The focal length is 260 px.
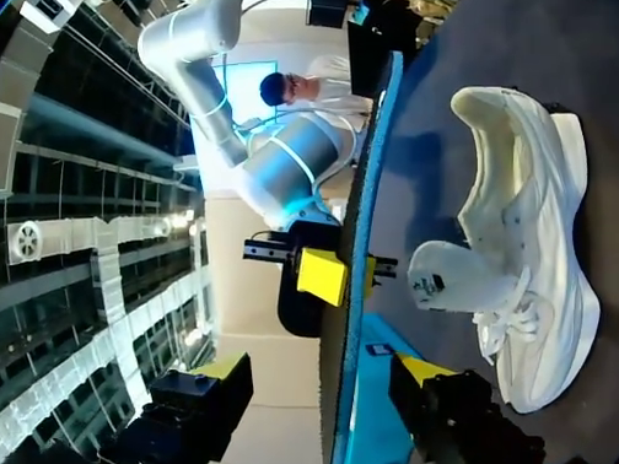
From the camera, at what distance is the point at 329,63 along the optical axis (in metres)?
1.29

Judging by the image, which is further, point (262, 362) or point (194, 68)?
point (262, 362)

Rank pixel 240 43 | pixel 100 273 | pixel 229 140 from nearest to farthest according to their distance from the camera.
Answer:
pixel 229 140 → pixel 240 43 → pixel 100 273

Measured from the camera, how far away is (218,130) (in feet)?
1.82

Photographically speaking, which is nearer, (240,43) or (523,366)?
(523,366)

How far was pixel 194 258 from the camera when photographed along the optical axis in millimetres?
6352

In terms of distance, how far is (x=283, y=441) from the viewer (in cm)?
159.5

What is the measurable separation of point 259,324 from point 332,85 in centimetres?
232.1

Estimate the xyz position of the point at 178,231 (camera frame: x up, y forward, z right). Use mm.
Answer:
(81, 6246, -3447)

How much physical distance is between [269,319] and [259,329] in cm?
17.4

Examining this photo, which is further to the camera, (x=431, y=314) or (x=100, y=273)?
(x=100, y=273)

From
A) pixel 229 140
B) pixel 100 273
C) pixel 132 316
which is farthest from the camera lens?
pixel 132 316

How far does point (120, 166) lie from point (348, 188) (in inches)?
194.71

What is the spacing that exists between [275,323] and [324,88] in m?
2.23

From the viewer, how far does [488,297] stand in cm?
13.0

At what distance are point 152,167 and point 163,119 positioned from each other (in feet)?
3.99

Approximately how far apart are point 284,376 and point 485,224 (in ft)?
8.52

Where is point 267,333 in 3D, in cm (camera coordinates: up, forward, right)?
(-108.1, 262.2, -46.7)

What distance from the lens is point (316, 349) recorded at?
2.53m

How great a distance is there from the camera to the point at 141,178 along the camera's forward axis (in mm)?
5103

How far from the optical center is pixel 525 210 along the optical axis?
0.398 ft

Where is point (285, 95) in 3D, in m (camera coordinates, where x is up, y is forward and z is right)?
(0.736, 1.253, -0.134)

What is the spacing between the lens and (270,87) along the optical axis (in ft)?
4.02
